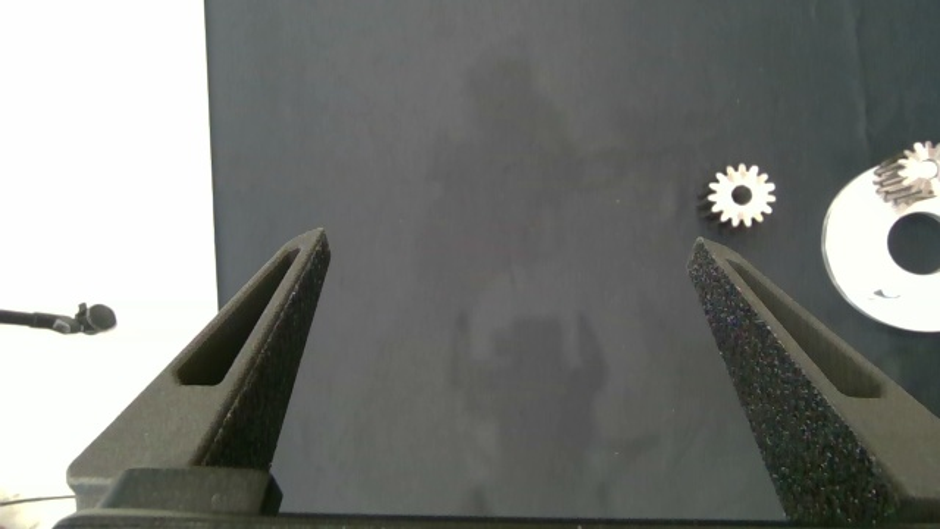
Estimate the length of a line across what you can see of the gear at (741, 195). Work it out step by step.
Real span ≈ 5.0 cm
Edges: (738, 226), (745, 166)
Span in the image = √((745 − 738)² + (226 − 166)²) = 60 px
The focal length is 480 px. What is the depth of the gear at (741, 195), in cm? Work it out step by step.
Depth = focal length × real span ÷ span in the image = 480 × 5.0 ÷ 60 = 40.0 cm
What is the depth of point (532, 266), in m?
0.43
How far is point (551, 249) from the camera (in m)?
0.43
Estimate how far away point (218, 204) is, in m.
0.47
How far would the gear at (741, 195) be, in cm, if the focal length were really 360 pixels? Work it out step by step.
Depth = focal length × real span ÷ span in the image = 360 × 5.0 ÷ 60 = 30.0 cm
